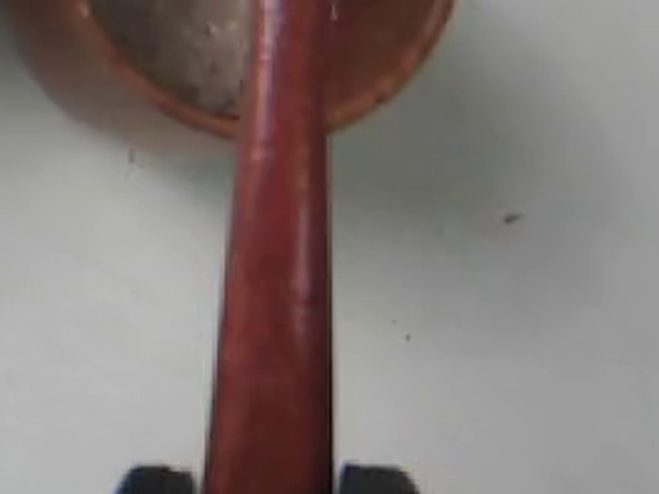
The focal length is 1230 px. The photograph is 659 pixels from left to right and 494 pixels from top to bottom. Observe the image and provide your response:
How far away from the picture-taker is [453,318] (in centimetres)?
29.3

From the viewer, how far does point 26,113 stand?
25.5 cm

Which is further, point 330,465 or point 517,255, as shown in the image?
point 517,255

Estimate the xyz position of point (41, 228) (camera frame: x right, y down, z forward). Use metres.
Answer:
(-0.061, -0.004, 0.258)

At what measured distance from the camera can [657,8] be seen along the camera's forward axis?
0.305m

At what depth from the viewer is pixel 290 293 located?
107 millimetres

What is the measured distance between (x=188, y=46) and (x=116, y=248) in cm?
6.0

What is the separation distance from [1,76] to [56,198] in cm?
2.8

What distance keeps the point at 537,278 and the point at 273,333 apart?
0.659ft

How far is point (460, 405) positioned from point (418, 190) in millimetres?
53

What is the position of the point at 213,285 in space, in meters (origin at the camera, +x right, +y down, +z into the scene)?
(-0.026, 0.009, 0.273)

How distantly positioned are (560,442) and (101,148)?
133 millimetres

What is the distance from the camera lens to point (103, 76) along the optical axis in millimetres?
187

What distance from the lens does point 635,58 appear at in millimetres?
304

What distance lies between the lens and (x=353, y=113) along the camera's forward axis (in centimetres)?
19.6

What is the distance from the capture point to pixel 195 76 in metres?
0.223

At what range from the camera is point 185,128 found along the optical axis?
0.189 metres

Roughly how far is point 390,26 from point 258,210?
110 millimetres

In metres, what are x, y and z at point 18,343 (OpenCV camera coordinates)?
(-0.066, 0.020, 0.259)

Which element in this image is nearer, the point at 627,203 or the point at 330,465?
the point at 330,465
